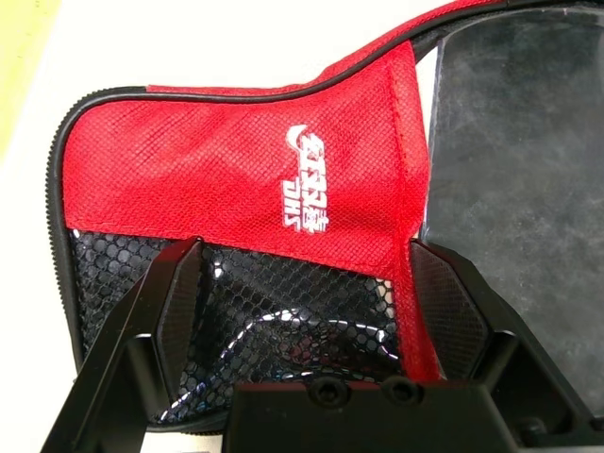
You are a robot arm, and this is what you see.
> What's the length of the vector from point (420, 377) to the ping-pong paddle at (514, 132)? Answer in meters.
about 0.109 m
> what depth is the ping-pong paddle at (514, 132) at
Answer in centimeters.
about 15.7 cm
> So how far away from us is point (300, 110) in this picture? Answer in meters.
about 0.153 m
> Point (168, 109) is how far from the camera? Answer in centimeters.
about 15.0 cm
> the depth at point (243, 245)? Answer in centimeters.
about 14.8 cm
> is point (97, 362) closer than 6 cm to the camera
no
